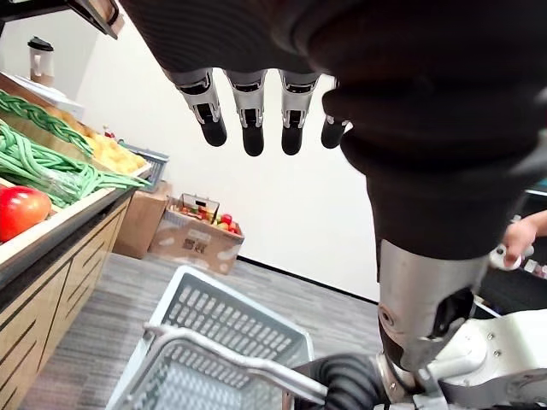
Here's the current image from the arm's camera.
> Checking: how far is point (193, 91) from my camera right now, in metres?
0.119 m
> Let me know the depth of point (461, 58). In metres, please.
0.048 m
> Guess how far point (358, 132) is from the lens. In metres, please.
0.090 m
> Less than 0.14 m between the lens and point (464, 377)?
No
